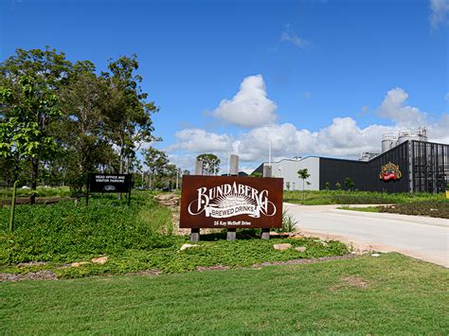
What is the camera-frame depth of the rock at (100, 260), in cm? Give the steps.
Edges: (91, 261), (108, 258)
Physical size parallel to the image plane ≈ 34.7 cm
Size in pixels = √((108 - 91)² + (261 - 258)²) = 17 px
Focal length ≈ 320 px
Depth = focal length × physical size / size in pixels = 320 × 34.7 / 17 = 653.2 cm
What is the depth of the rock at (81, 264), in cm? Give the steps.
Edges: (70, 265), (90, 263)
Physical size parallel to the image plane ≈ 39.1 cm
Size in pixels = √((90 - 70)² + (265 - 263)²) = 20 px
Depth = focal length × physical size / size in pixels = 320 × 39.1 / 20 = 625.6 cm
